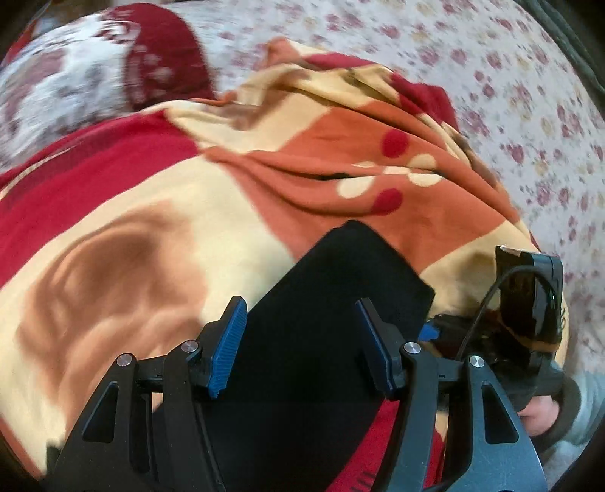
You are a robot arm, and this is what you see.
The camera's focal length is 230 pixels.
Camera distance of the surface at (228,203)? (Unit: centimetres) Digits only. 18.5
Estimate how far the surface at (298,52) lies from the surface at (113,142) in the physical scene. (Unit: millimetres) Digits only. 262
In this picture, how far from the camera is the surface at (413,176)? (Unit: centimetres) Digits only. 17.8
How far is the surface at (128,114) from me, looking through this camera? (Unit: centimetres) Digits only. 20.9
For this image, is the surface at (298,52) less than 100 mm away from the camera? No.
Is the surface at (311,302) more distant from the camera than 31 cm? No.
